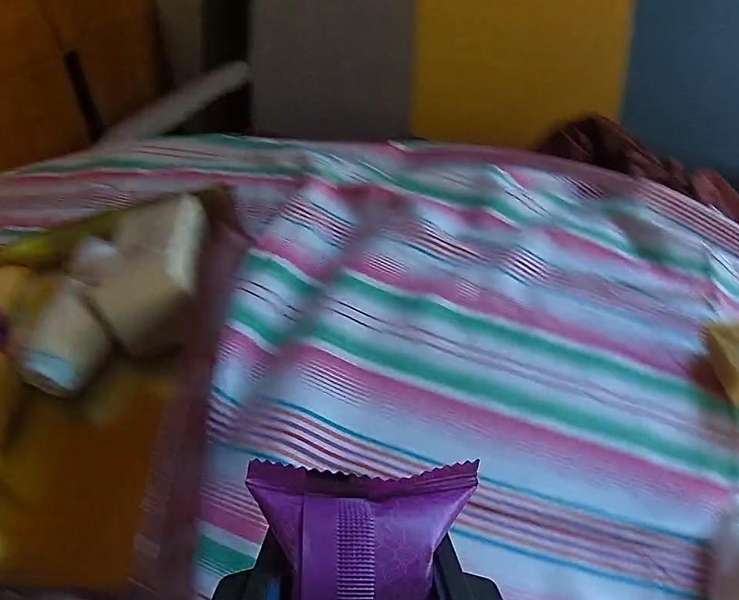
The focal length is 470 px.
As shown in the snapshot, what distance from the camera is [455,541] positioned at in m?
0.180

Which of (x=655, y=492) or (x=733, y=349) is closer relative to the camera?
(x=655, y=492)

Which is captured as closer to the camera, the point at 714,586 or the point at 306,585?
the point at 306,585

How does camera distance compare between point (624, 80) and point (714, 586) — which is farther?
point (624, 80)

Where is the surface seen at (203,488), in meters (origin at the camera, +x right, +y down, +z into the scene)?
(-0.078, 0.085, 0.195)

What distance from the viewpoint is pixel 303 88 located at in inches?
36.68

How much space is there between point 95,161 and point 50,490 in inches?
18.77

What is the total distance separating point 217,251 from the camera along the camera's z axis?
0.868 ft

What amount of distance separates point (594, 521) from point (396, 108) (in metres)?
0.852

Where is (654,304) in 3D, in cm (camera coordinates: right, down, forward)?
(20.2, -0.8, 29.4)

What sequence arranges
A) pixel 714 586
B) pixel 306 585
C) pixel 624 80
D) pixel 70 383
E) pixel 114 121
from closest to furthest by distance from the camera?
pixel 306 585 < pixel 714 586 < pixel 70 383 < pixel 624 80 < pixel 114 121

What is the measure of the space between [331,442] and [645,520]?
162mm

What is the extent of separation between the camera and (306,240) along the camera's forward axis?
13.44 inches

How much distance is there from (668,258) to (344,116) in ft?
2.473

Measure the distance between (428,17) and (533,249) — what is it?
66.5 centimetres

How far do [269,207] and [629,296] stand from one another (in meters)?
0.287

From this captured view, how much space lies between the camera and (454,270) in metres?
0.314

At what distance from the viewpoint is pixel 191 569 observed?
0.168 m

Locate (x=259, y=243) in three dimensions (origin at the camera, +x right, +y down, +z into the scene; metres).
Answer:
(-0.078, -0.042, 0.333)

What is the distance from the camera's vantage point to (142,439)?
22.3cm

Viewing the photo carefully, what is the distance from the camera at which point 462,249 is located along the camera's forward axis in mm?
329

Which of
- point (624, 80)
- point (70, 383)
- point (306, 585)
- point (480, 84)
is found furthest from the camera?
point (480, 84)

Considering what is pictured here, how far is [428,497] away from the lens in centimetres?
9.9
